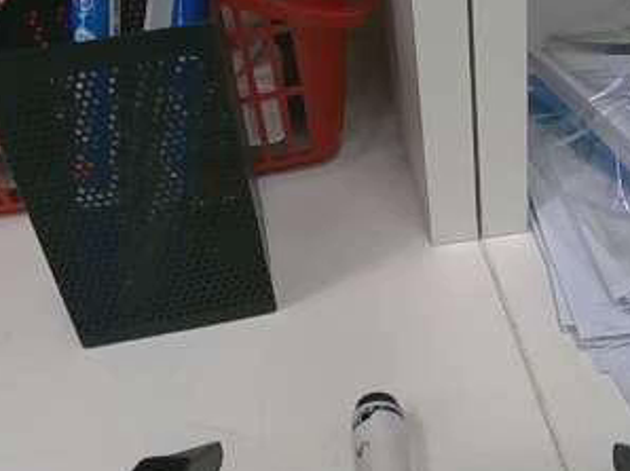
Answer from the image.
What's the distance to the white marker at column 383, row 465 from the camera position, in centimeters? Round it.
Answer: About 22 cm
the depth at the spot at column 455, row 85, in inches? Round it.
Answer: About 11 in
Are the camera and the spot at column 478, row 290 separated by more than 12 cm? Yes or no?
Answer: Yes
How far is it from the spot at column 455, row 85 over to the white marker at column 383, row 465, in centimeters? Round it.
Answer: About 14 cm
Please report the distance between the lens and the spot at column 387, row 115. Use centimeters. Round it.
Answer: About 42 cm
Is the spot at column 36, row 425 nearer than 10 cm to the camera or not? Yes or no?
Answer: No
